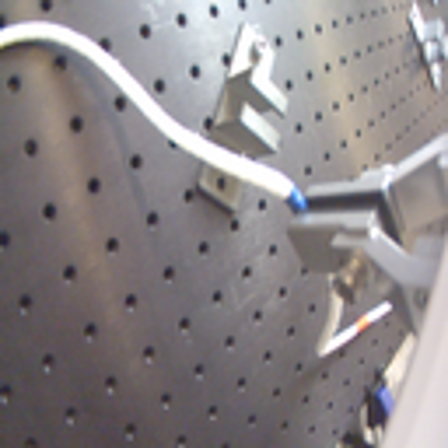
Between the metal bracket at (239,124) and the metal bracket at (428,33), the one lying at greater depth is the metal bracket at (428,33).
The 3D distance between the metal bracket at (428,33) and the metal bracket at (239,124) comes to 0.335 metres.
